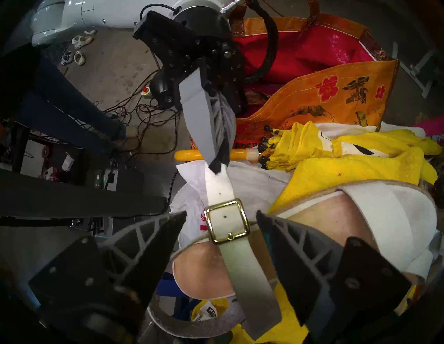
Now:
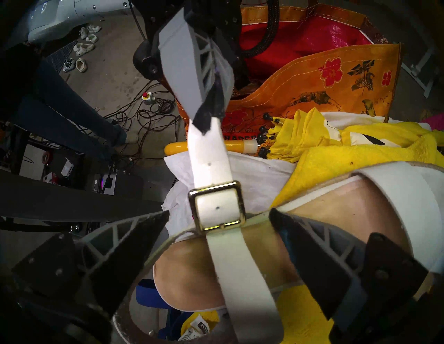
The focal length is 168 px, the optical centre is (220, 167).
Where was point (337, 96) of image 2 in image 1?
[332, 109]
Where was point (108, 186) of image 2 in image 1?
[110, 181]
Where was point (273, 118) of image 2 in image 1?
[273, 130]
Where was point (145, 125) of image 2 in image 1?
[145, 120]
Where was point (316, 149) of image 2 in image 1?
[310, 161]
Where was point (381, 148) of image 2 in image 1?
[369, 159]
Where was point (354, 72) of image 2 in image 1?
[349, 87]
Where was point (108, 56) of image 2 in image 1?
[107, 49]
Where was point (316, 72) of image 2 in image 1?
[313, 89]
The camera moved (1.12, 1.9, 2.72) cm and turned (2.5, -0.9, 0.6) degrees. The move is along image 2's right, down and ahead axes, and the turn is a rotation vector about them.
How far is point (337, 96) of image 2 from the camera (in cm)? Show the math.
Same point in image 1: (332, 109)
Lens distortion: too large to triangulate
Depth by eye ≈ 21.6 cm
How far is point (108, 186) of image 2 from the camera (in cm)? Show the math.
Same point in image 1: (110, 181)
Lens distortion: too large to triangulate
Depth by eye ≈ 80.2 cm
